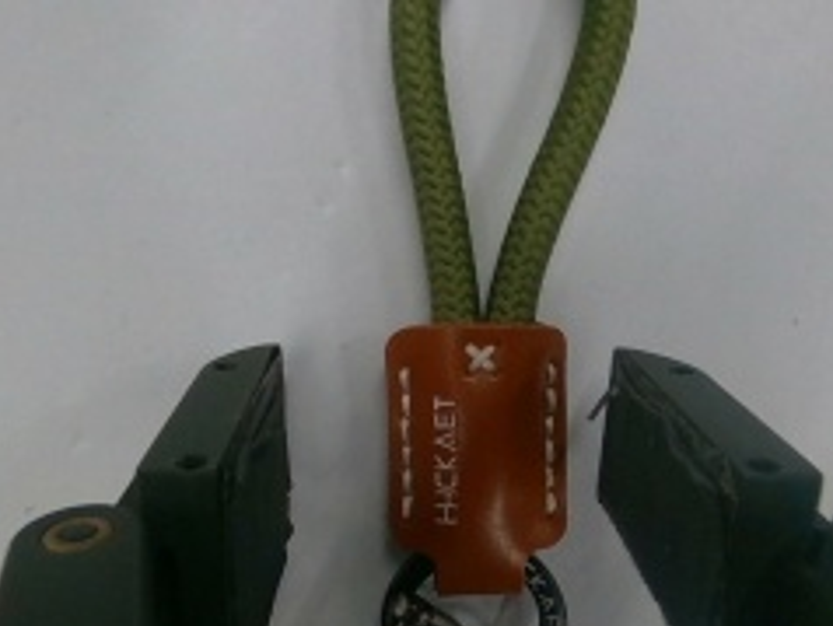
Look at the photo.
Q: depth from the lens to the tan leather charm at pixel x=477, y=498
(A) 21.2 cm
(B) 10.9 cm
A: (B)
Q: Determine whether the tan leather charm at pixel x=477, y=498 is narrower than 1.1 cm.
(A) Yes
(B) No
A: (B)
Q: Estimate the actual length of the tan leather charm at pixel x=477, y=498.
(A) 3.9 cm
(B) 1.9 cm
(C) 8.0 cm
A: (A)
